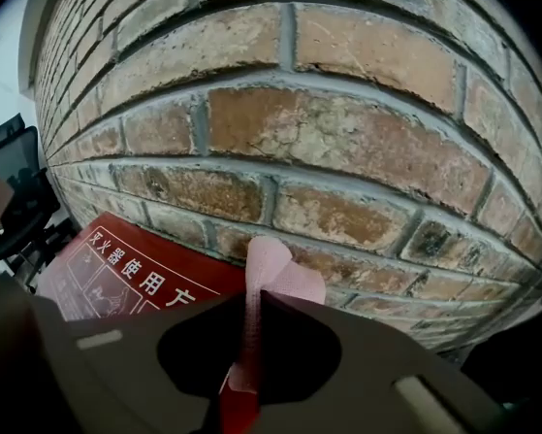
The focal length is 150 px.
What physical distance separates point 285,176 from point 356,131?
0.054 meters

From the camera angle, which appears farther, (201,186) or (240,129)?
(201,186)

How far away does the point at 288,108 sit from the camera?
0.079m

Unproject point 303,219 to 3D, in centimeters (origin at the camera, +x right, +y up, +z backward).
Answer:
(2.7, -0.2, -11.8)

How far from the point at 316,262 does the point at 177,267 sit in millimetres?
143

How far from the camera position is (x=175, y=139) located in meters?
0.103

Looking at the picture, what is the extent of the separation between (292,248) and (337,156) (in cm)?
8.7

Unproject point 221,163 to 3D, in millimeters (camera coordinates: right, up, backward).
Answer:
(-38, 43, -108)

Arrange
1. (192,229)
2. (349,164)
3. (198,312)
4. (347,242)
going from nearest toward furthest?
(198,312), (349,164), (347,242), (192,229)

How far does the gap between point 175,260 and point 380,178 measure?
7.82 inches

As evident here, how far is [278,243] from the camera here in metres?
0.126

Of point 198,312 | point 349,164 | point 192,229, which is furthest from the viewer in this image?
point 192,229

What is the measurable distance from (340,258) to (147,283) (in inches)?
7.53

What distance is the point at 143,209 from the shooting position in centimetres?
16.9

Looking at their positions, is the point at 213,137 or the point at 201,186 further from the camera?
the point at 201,186

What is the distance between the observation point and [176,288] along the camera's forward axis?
11.3 cm

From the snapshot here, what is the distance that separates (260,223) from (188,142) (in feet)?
0.308

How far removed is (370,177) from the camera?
8.8 centimetres

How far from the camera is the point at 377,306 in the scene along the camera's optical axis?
0.158 metres

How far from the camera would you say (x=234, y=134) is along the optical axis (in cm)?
9.4

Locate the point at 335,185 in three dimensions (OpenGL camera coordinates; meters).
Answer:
(0.045, 0.021, -0.098)

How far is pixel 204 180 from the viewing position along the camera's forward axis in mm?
120

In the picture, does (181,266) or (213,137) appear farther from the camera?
(181,266)
